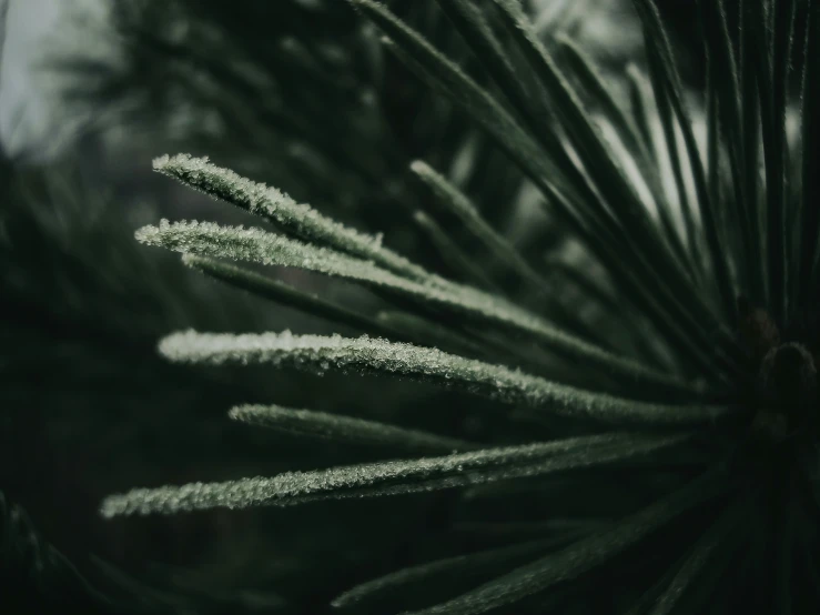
Q1. Find the true width of the pine needle at (390, 477).
A1. 0.2 cm

Q2. the depth at the pine needle at (390, 477)?
A: 17.4 cm
B: 10.9 cm
C: 6.8 cm
D: 4.3 cm
A2. C

